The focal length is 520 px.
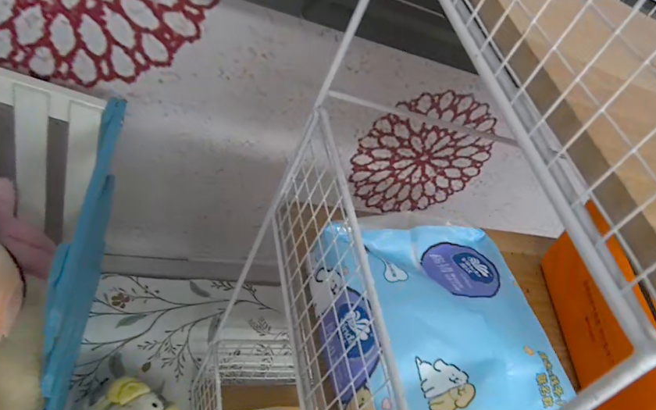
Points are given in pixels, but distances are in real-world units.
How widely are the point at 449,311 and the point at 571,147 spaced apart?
0.124m

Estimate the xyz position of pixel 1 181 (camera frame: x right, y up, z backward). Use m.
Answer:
(-0.231, 0.013, -0.397)

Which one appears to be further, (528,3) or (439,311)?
(439,311)

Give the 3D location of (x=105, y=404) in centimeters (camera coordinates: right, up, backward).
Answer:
(-16.4, -14.1, -39.2)

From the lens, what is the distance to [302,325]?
0.903 feet

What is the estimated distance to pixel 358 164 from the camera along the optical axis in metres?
0.567

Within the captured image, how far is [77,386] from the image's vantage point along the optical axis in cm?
45.0

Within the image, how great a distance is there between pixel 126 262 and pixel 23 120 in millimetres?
217

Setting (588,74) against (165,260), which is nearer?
(588,74)

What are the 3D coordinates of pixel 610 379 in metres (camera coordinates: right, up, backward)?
(0.060, -0.035, -0.105)

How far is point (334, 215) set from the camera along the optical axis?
0.272 m

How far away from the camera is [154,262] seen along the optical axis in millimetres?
572

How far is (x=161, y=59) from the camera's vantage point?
43.8cm

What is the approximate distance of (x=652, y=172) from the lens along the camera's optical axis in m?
0.123

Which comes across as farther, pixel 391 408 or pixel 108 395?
pixel 108 395

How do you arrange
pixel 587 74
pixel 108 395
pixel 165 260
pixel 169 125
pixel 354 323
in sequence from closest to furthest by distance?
1. pixel 587 74
2. pixel 354 323
3. pixel 108 395
4. pixel 169 125
5. pixel 165 260

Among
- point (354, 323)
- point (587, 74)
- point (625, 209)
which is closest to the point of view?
point (625, 209)

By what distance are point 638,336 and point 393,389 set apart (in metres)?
0.098

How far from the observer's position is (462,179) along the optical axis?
0.617 m

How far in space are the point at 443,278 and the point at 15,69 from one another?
351 millimetres

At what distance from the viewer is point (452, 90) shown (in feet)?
1.722

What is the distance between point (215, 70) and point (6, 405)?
0.274 meters

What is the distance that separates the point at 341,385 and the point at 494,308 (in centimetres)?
8.7
